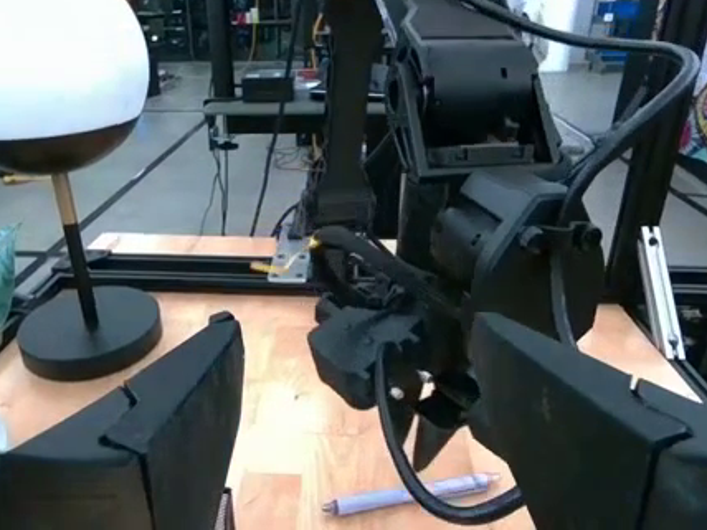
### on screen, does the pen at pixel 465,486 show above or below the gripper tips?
Below.

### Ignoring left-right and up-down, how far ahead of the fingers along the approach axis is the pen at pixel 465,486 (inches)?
Approx. 9.0 in.

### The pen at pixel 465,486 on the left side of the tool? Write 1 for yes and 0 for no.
0

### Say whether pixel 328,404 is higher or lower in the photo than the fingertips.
Lower.

